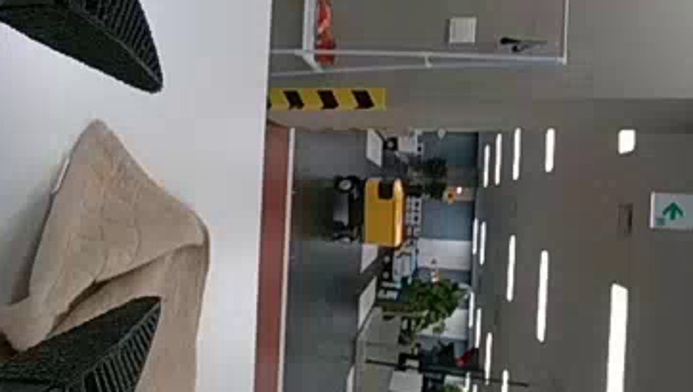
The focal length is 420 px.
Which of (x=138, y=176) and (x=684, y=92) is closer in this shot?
(x=138, y=176)

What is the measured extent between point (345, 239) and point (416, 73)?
298.1 cm

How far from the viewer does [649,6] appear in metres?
1.883

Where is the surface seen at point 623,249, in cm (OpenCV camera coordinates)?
(243.5, 47.3, 375.6)

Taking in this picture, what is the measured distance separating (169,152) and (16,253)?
6.66 inches

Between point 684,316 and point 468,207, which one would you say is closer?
point 684,316

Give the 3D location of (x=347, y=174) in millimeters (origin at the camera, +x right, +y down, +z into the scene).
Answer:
(6, -270, 5321)

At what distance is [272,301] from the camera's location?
2947mm

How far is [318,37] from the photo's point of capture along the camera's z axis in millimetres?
2002

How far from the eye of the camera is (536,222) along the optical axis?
6799 mm

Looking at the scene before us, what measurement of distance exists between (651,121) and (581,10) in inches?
31.90

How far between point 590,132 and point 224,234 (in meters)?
5.105

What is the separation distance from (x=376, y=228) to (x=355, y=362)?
9.631ft

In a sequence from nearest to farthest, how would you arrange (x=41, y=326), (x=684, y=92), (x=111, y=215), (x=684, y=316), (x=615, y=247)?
(x=41, y=326) < (x=111, y=215) < (x=684, y=92) < (x=684, y=316) < (x=615, y=247)

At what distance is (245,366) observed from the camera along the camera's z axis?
598mm

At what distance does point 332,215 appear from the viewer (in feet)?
15.255

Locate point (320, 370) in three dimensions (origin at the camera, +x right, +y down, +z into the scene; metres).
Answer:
(-0.279, 1.860, 4.417)

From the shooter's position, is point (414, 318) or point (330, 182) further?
point (414, 318)

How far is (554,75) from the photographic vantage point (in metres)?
1.962

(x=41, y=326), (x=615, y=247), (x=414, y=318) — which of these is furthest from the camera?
(x=414, y=318)

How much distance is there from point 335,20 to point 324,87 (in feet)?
1.191

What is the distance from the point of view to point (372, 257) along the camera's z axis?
778.7 centimetres

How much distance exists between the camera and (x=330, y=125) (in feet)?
9.155
